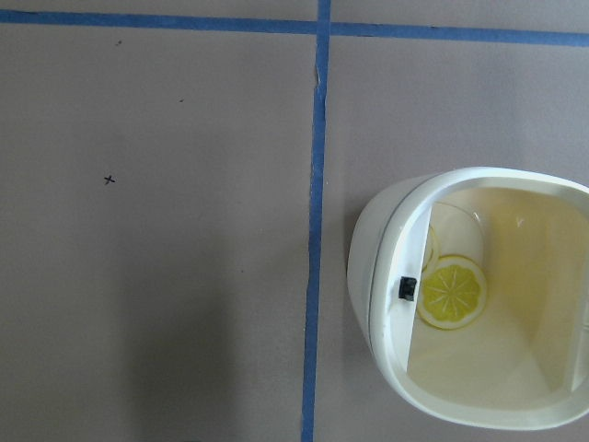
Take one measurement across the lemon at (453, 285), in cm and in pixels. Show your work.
Actual size ≈ 6.0 cm
Opposite edges: (447, 329), (458, 256)
Size in the image = sqrt((458 - 447)^2 + (329 - 256)^2) = 74 px
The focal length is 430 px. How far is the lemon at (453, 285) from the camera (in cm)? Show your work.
Distance from the camera = focal length * actual size / size in the image = 430 * 6.0 / 74 = 34.9 cm
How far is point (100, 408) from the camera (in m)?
0.355
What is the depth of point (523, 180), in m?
0.211
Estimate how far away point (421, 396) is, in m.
0.219
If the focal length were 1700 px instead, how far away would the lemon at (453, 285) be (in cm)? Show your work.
Distance from the camera = focal length * actual size / size in the image = 1700 * 6.0 / 74 = 137.8 cm
